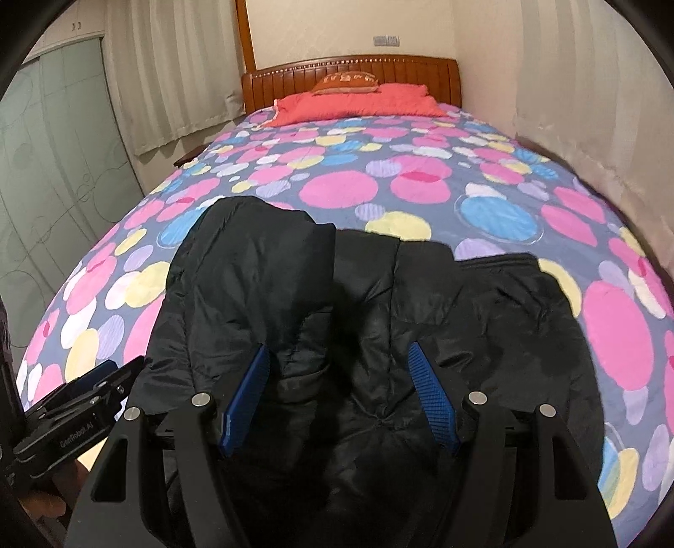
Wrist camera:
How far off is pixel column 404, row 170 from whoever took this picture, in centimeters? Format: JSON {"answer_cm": 50.6}
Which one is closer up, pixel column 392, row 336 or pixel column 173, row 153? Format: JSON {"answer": "pixel column 392, row 336"}
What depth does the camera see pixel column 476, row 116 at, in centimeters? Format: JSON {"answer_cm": 111.3}
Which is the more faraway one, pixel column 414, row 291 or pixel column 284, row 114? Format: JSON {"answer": "pixel column 284, row 114"}
